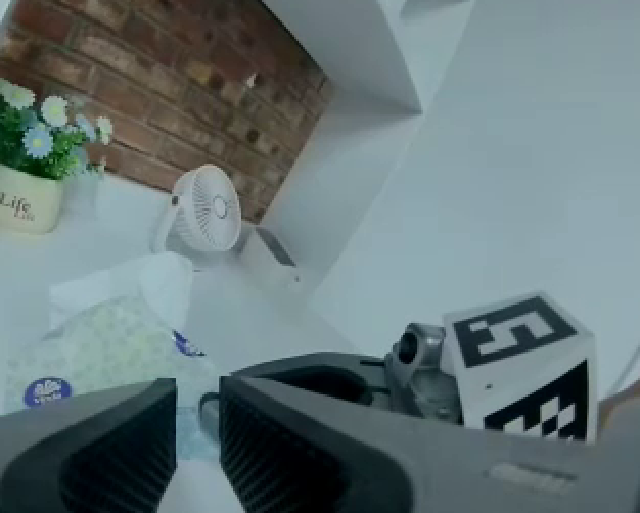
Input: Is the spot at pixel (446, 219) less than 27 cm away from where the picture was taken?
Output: No
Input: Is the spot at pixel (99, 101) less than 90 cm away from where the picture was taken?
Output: Yes
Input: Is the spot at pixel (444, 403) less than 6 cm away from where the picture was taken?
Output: No
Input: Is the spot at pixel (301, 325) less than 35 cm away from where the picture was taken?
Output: No
